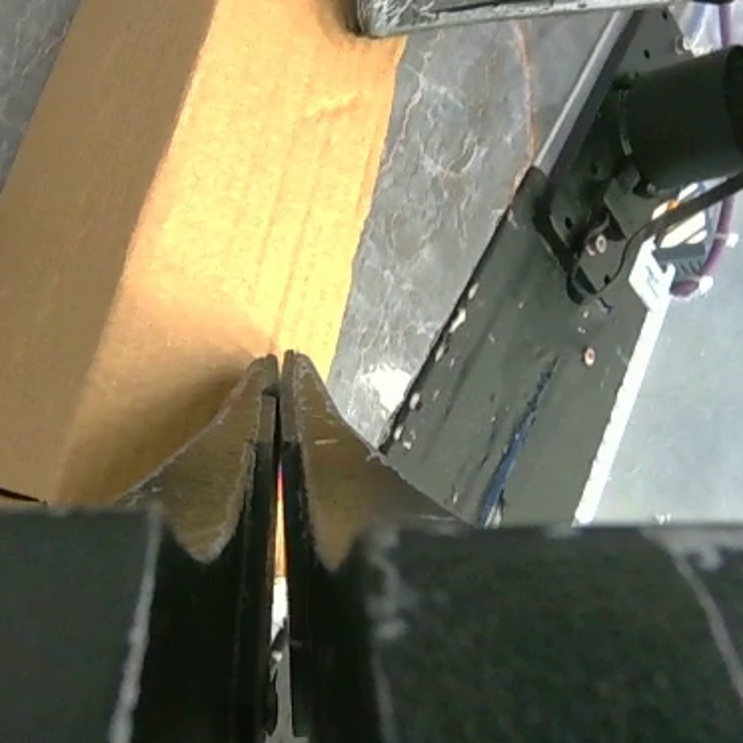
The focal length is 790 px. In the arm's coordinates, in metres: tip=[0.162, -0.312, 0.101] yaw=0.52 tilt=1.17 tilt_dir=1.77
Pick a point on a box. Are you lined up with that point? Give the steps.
Box: pixel (170, 238)
Going straight down, the gripper lands at: (82, 396)
Gap right in the image ≈ -0.021 m, after correcting for the viewing angle (in raw pixels, the point is right of the landing spot)
Gap up in the image ≈ 0.024 m
Image right, in the arm's axes = (cos(yaw), sin(yaw)) = (cos(0.52), sin(0.52)) = (0.868, 0.497)
Image up, in the arm's axes = (-sin(yaw), cos(yaw)) = (-0.497, 0.868)
Move = gap right × image right + gap up × image up = -0.021 × (0.868, 0.497) + 0.024 × (-0.497, 0.868) = (-0.030, 0.010) m
Target = tip + move = (0.162, -0.312) + (-0.030, 0.010) = (0.132, -0.302) m
Length of the move = √((-0.030)² + 0.010²) = 0.032 m
Lined up (within 0.02 m)? 0.032 ≥ 0.02, so no
